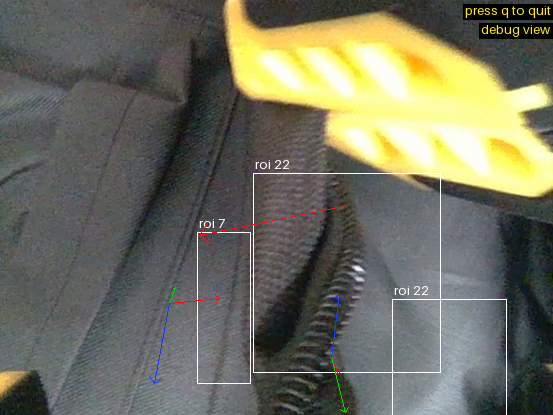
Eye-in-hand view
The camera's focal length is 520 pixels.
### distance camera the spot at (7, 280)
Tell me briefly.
Estimated at 19.6 centimeters.

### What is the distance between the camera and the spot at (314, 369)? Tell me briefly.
The depth is 7.8 centimeters.

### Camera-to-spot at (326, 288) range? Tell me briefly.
I'd say 7.9 centimeters.

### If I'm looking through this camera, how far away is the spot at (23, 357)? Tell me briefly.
Estimated at 18.5 centimeters.

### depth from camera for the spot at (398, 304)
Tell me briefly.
About 17.5 centimeters from the camera.

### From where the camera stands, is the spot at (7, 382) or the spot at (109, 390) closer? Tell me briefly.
It looks like the spot at (7, 382) is nearer.

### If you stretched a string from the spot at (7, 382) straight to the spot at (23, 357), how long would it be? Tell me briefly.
It's about 11.3 centimeters.

